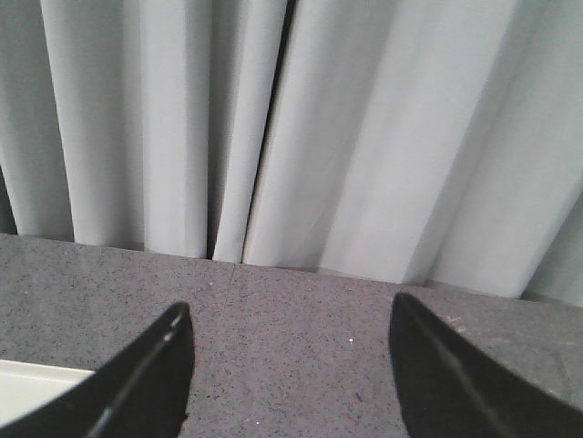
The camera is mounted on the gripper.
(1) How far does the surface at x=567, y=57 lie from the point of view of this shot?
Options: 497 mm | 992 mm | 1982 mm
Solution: 497 mm
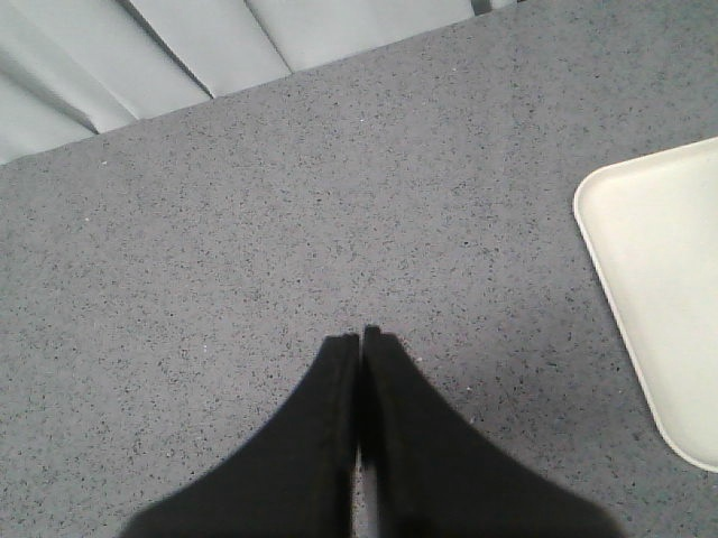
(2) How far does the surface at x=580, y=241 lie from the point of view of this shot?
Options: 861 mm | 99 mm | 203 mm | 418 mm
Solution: 418 mm
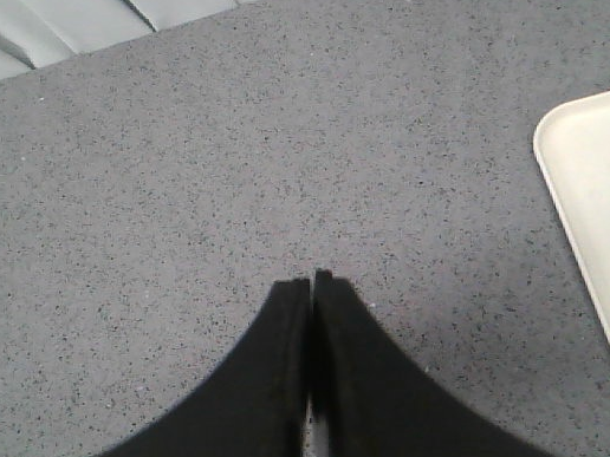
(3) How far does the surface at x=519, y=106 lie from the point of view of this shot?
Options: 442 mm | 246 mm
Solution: 442 mm
